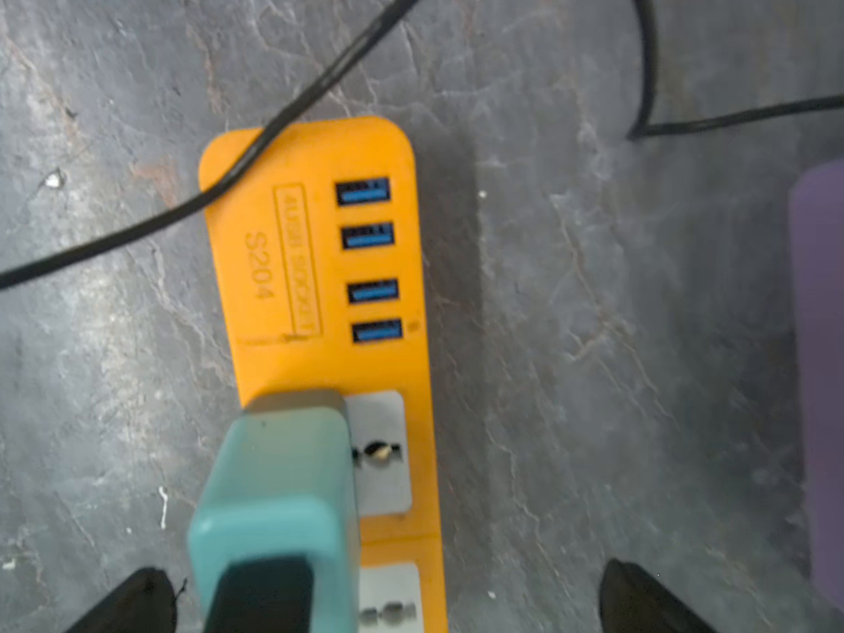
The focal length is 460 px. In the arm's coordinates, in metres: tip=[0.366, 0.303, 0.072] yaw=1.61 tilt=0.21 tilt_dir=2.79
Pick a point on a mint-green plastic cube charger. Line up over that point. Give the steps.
Mint-green plastic cube charger: at (278, 506)
Where the gripper would land: (370, 489)
Gap right in the image: about -0.018 m
Gap up in the image: about 0.027 m (measured parallel to the ground, though from here the point appears below the landing spot)
Image right, in the arm's axes = (cos(yaw), sin(yaw)) = (cos(1.61), sin(1.61)) = (-0.039, 0.999)
Image up, in the arm's axes = (-sin(yaw), cos(yaw)) = (-0.999, -0.039)
Move = gap right * image right + gap up * image up = -0.018 * (-0.039, 0.999) + 0.027 * (-0.999, -0.039) = (-0.026, -0.019) m
Target = tip + move = (0.366, 0.303) + (-0.026, -0.019) = (0.340, 0.284) m
Distance to move = sqrt((-0.026)^2 + (-0.019)^2) = 0.032 m
Lined up already (within 0.02 m)? 0.032 >= 0.02, so no
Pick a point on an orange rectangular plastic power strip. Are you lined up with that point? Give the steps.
Orange rectangular plastic power strip: at (278, 226)
Where the gripper would land: (370, 489)
Gap right in the image: about -0.020 m
Gap up in the image: about 0.065 m
Image right, in the arm's axes = (cos(yaw), sin(yaw)) = (cos(1.61), sin(1.61)) = (-0.039, 0.999)
Image up, in the arm's axes = (-sin(yaw), cos(yaw)) = (-0.999, -0.039)
Move = gap right * image right + gap up * image up = -0.020 * (-0.039, 0.999) + 0.065 * (-0.999, -0.039) = (-0.064, -0.023) m
Target = tip + move = (0.366, 0.303) + (-0.064, -0.023) = (0.302, 0.280) m
Distance to move = sqrt((-0.064)^2 + (-0.023)^2) = 0.068 m
Lined up (within 0.02 m)? 0.068 >= 0.02, so no
